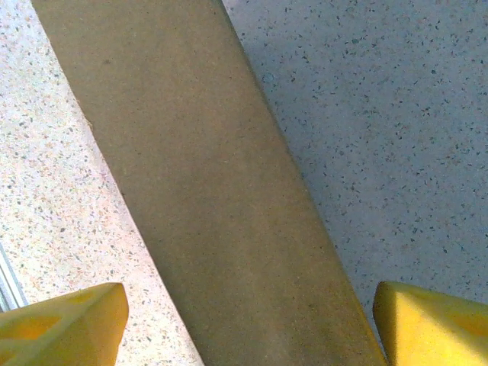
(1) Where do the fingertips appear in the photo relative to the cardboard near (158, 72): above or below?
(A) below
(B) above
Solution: (A) below
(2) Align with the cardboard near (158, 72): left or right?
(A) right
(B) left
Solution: (B) left
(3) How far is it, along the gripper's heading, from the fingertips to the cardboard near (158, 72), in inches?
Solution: 0.8 inches
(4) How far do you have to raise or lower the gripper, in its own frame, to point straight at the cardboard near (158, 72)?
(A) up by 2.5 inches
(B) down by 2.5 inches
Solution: (A) up by 2.5 inches
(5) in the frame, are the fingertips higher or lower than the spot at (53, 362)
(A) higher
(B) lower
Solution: (A) higher
